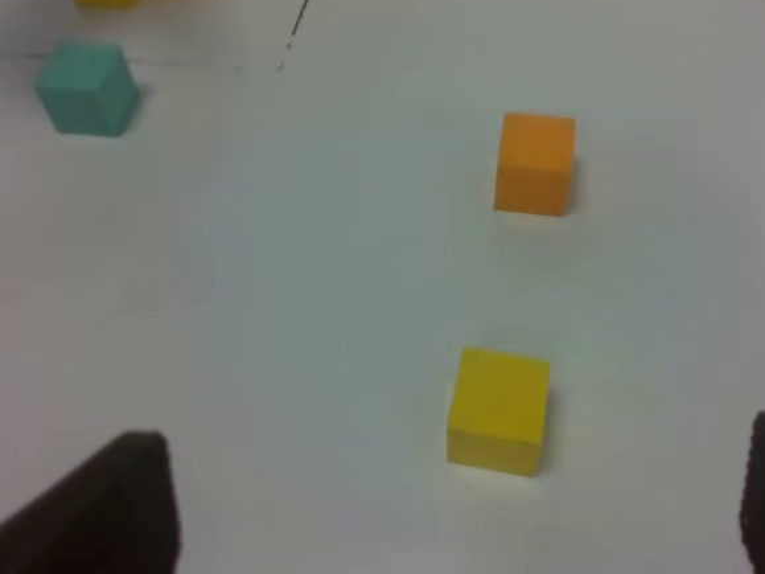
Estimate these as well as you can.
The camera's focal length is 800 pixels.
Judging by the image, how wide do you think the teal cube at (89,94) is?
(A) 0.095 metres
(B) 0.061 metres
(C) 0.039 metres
(B) 0.061 metres

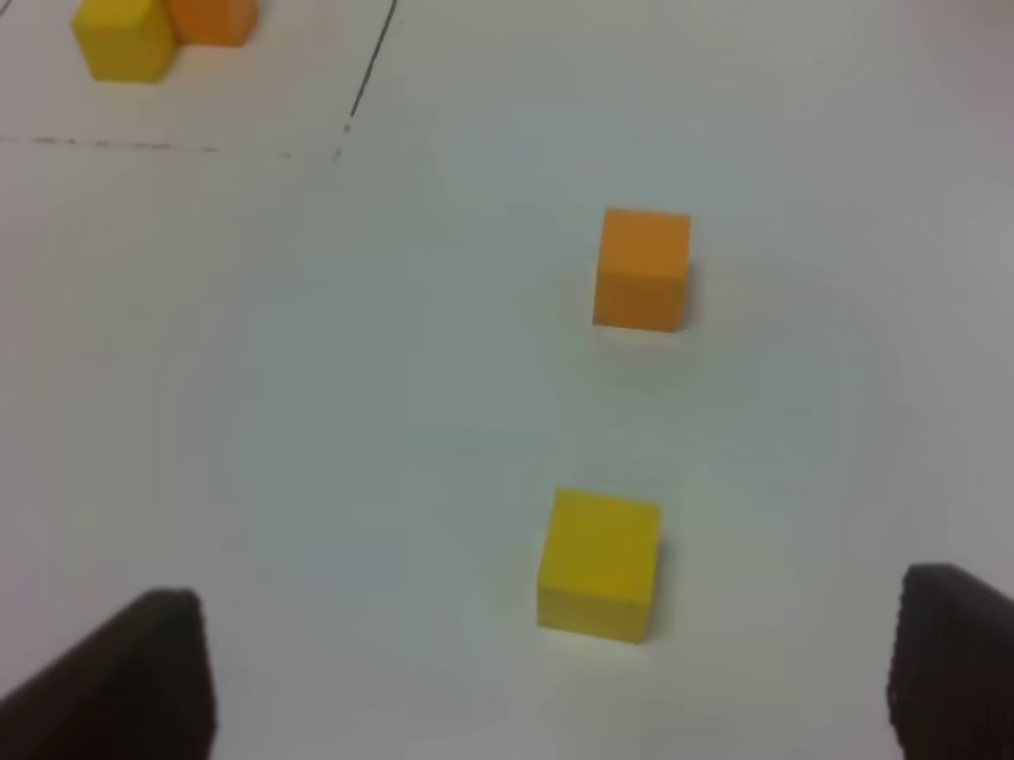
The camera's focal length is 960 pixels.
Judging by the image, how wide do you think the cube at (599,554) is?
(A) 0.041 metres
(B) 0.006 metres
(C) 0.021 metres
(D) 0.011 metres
(A) 0.041 metres

